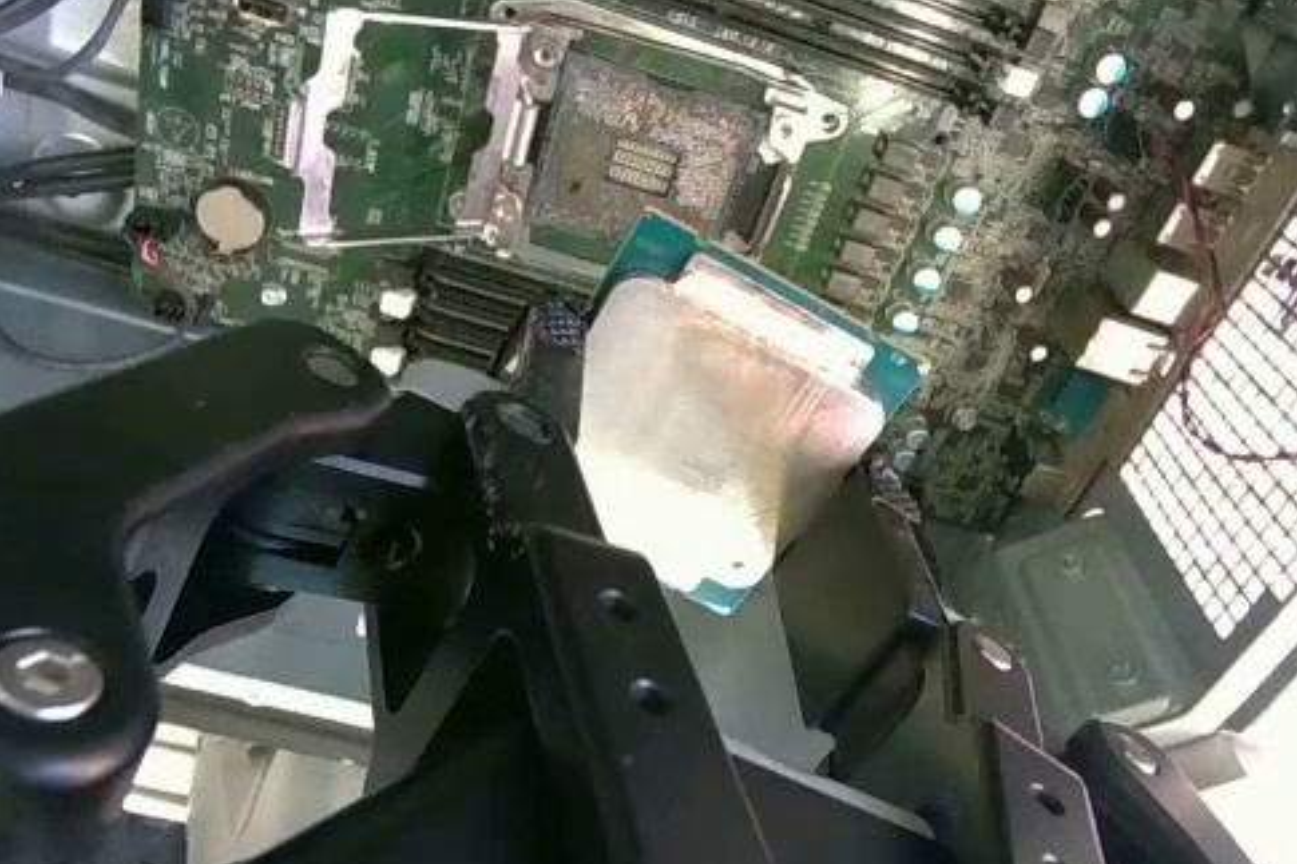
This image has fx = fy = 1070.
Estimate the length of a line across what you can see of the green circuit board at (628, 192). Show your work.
True size ≈ 30.3 cm
Edges: (140, 192), (1172, 192)
Size in the image = 1172 − 140 = 1032 px
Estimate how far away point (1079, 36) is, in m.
0.285
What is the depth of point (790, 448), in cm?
14.7
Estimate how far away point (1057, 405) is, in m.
0.346
